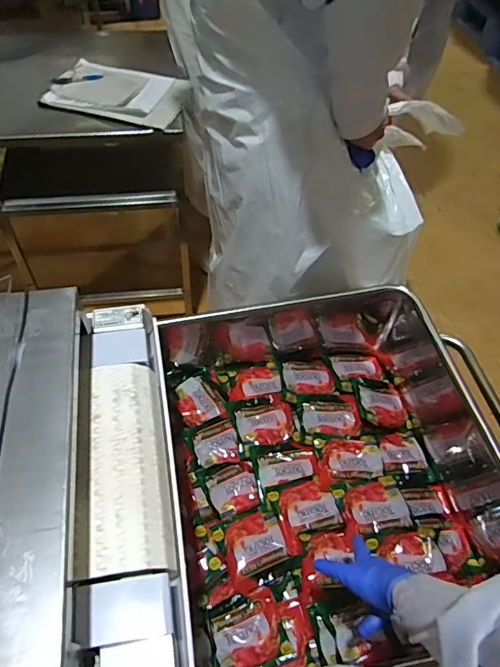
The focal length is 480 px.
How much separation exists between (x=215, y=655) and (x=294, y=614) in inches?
6.24

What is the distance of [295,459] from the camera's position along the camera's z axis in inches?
39.28

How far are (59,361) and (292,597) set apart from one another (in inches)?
24.13

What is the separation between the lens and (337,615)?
83.1 centimetres

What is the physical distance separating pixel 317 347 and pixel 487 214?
1.545 metres

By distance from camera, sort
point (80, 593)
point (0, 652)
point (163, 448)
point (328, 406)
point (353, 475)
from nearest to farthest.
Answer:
point (0, 652)
point (80, 593)
point (163, 448)
point (353, 475)
point (328, 406)

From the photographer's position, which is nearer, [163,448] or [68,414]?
[68,414]

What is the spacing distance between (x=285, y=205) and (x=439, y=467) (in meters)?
0.642

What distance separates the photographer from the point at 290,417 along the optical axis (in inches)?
41.75

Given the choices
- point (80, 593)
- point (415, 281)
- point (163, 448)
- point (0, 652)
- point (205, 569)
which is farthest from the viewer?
point (415, 281)

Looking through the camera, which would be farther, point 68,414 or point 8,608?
point 68,414

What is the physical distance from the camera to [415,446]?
3.496ft

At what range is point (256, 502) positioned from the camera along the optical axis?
0.949m

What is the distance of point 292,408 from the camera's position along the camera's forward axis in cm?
107.7

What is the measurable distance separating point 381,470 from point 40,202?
1.122 metres

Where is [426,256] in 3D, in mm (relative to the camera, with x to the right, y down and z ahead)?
(722, -312, 2049)

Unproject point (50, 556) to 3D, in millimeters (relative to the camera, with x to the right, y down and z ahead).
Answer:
(-206, 230, 476)

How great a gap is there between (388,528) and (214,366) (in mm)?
510

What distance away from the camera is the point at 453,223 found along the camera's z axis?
224.0 centimetres

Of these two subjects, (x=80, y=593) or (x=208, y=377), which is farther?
(x=208, y=377)

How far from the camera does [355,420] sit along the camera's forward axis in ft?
3.465

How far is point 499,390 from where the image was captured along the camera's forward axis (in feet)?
5.546

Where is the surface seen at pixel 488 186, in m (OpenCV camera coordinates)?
(1.138, -0.695, 2.429)
